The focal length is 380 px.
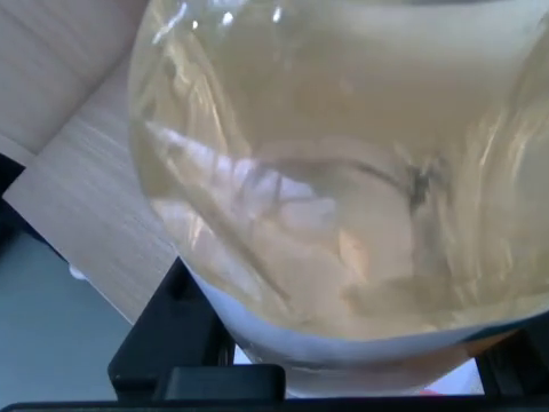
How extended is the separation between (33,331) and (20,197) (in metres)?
0.94

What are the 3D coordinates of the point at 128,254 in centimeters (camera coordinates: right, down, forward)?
(-14.4, 4.9, 39.2)

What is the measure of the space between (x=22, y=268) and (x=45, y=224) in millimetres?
1115

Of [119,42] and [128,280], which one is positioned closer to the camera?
[128,280]

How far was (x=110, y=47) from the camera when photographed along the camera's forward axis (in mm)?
525

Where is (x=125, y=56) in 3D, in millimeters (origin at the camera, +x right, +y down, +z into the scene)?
(-204, -207, 540)

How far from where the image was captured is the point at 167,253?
0.38 m

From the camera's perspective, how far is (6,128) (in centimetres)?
49.5

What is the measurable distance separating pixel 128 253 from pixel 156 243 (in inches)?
1.24

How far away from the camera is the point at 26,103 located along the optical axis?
1.626 ft

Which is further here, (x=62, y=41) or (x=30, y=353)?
(x=30, y=353)

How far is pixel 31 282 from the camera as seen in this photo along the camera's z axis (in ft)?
4.43

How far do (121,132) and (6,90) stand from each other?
133 millimetres

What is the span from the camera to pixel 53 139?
53.6 centimetres

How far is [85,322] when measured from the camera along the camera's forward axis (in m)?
1.22

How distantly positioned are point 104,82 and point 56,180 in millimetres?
150

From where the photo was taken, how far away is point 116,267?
1.280ft

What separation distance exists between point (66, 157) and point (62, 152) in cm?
1.9

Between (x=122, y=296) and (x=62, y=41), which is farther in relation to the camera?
(x=62, y=41)

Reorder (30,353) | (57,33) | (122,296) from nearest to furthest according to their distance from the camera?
(122,296) → (57,33) → (30,353)

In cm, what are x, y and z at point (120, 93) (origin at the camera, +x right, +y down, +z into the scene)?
(-21.6, -16.0, 55.6)

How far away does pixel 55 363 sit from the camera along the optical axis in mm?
1169

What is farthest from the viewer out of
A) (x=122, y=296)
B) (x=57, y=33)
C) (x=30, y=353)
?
(x=30, y=353)
